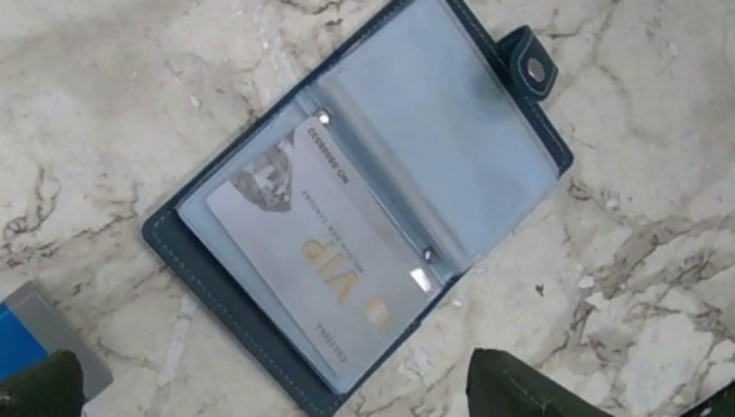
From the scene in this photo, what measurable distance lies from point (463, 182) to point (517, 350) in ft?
0.264

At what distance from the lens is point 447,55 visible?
0.296 meters

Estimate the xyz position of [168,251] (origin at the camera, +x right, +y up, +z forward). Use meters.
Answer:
(-0.071, -0.015, 0.255)

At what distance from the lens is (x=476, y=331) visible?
313 millimetres

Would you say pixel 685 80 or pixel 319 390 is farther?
pixel 685 80

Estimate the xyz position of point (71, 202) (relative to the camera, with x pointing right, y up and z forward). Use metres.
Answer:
(-0.103, 0.002, 0.250)

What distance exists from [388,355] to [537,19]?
0.517 feet

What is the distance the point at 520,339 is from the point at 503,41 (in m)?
0.126

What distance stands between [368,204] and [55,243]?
11.5 cm

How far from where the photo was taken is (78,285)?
25.0 centimetres

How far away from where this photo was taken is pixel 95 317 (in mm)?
252

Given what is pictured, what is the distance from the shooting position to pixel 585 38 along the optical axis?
1.110 feet

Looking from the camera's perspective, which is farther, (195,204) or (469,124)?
(469,124)

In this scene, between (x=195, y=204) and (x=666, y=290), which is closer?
(x=195, y=204)

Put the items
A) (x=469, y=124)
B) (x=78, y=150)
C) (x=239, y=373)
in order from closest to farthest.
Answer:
(x=78, y=150) < (x=239, y=373) < (x=469, y=124)

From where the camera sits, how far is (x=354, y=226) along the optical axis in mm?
281

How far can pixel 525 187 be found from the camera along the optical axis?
12.10 inches

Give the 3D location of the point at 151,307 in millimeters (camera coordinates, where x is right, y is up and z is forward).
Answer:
(-79, -36, 260)

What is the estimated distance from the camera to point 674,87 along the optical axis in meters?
0.358

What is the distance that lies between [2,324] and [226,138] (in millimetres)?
102

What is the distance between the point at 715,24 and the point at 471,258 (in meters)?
0.177

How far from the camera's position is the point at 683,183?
0.360 metres

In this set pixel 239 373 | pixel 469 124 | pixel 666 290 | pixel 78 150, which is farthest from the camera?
pixel 666 290
